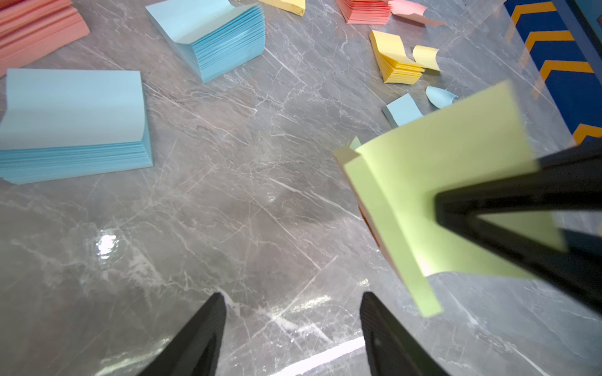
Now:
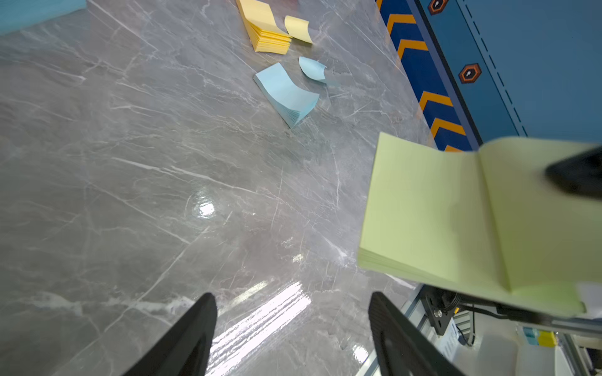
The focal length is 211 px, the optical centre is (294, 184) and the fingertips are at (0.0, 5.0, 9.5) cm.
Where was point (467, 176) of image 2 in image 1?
out of view
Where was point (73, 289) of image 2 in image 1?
[235, 290]
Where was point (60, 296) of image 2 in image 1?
[227, 294]
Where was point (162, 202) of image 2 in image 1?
[302, 224]
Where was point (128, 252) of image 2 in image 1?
[274, 266]
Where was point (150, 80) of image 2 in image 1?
[299, 112]
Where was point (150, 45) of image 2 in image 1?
[301, 81]
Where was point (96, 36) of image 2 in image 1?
[266, 76]
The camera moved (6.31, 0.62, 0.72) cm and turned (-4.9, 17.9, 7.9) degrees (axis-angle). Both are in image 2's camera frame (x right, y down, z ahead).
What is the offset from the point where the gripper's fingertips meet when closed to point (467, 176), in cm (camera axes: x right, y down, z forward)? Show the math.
In image 1: out of view, so can't triangulate
Depth by eye ≈ 11.3 cm
Right of the camera = (x - centre x) × depth / focal length = (467 - 294) × 11.3 / 211 = 9.3 cm
Down from the camera = (y - centre y) × depth / focal length = (176 - 184) × 11.3 / 211 = -0.4 cm
Offset = (right, down, depth) - fingertips = (9.3, -0.4, 11.3) - (0.0, 5.0, 9.5) = (9.3, -5.4, 1.8) cm
Is that point where the fingertips would close? no
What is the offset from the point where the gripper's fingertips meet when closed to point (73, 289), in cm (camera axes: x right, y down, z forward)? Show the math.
In image 1: (235, 290)
Lens distortion: small
Corrected for the turn = (235, 290) rotated by (4.9, -17.9, -7.9) degrees = (176, 293)
Disparity in x = 176 - 73 = 103 px
Pixels from centre = 176 - 294 = -118 px
Depth = (focal length × move right - pixels from centre × move ahead) / disparity = (211 × 6.31 - (-118) × 0.72) / 103 = (1331.41 - (-84.96)) / 103 = 1416.37 / 103 = 13.8 cm
Right of the camera ≈ -14.5 cm
Down from the camera ≈ 6.4 cm
Offset = (right, down, depth) - fingertips = (-14.5, 6.4, 13.8) - (0.0, 5.0, 9.5) = (-14.5, 1.4, 4.3) cm
Is that point where the fingertips would close? no
